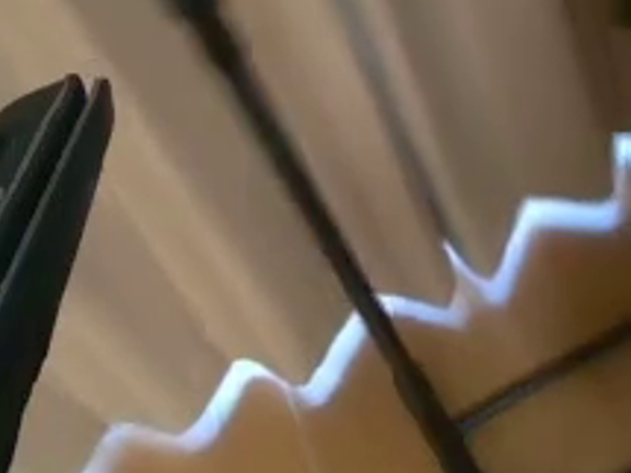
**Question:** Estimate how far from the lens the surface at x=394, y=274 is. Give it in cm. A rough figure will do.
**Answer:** Approx. 118 centimetres.

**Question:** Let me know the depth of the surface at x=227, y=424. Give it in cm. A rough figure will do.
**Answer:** Approx. 133 centimetres.

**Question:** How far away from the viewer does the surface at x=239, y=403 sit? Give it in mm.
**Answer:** Approx. 1339 millimetres.

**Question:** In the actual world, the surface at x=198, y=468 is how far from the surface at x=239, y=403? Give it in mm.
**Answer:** Approx. 98 millimetres.

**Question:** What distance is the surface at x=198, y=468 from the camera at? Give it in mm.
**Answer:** Approx. 1312 millimetres.

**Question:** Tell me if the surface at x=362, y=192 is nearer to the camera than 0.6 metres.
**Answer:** No.

